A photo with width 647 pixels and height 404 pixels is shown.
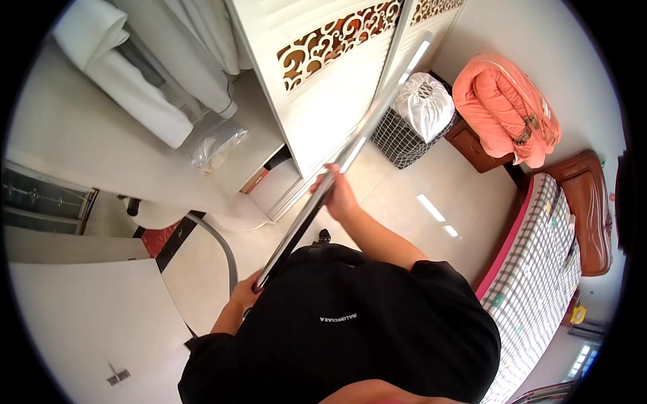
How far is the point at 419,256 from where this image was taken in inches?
15.39

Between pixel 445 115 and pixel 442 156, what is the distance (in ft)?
2.71

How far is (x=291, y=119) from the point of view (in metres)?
0.69

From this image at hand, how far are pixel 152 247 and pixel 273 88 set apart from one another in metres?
1.84

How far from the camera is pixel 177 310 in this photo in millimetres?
1308

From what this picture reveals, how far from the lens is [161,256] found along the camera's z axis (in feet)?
4.69

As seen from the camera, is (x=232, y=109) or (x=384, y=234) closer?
(x=384, y=234)

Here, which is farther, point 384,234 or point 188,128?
point 188,128

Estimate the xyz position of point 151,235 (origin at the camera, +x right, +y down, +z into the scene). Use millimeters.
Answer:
(-1497, 301, 1414)

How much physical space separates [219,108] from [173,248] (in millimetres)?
1508

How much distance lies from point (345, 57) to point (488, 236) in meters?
1.70

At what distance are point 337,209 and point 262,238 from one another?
103.6cm

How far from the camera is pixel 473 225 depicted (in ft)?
4.47

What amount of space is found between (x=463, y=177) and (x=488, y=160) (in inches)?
15.90

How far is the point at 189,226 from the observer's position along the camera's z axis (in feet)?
4.72

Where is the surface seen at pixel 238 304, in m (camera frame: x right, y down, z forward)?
(-0.207, 0.272, 0.477)

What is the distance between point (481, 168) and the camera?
1.27 m

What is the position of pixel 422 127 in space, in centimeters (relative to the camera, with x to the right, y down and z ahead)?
(59.9, -42.6, 99.5)

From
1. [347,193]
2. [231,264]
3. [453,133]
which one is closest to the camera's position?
[347,193]

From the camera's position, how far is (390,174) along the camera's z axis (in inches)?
55.98

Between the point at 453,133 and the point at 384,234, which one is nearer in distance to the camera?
the point at 384,234

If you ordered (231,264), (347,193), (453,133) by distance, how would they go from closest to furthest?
(347,193) < (231,264) < (453,133)

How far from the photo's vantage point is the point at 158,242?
141.8cm
